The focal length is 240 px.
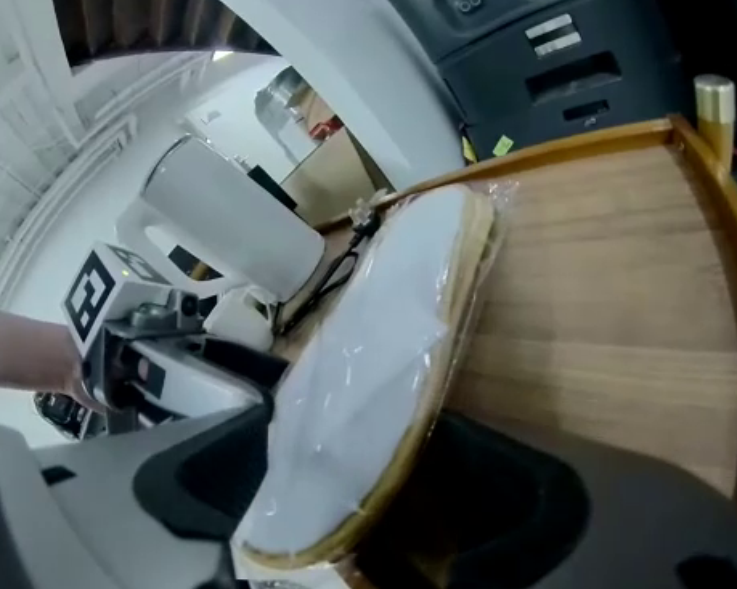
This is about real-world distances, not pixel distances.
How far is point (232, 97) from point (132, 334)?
3.964 meters

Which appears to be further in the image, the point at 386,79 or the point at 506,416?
the point at 386,79

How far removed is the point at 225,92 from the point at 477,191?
4014 mm

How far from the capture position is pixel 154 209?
23.2 centimetres

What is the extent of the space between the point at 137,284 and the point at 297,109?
1.353m

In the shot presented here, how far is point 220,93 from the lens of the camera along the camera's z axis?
238.9 centimetres

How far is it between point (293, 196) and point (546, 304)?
963 millimetres

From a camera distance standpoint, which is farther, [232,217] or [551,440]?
[232,217]

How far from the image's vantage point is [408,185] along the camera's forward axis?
0.647 m

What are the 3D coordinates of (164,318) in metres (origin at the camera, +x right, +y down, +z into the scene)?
(-0.158, 0.019, 0.153)

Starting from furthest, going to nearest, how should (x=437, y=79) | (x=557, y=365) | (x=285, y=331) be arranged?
(x=437, y=79) > (x=285, y=331) > (x=557, y=365)

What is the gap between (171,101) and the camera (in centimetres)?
203.5

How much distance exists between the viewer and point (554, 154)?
14.3 cm

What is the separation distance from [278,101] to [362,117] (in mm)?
1406

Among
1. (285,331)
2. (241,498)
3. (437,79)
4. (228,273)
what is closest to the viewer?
(241,498)

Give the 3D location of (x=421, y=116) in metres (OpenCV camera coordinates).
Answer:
(0.165, -0.537, 0.634)

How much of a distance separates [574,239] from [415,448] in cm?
13.2

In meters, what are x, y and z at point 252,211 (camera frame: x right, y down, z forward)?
(-0.154, -0.113, 0.297)

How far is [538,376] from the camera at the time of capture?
0.296ft

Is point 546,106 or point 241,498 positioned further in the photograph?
point 546,106

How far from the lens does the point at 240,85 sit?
8.181 ft

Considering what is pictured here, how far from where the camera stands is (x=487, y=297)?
0.431ft

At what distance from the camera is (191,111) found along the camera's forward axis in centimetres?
223.4
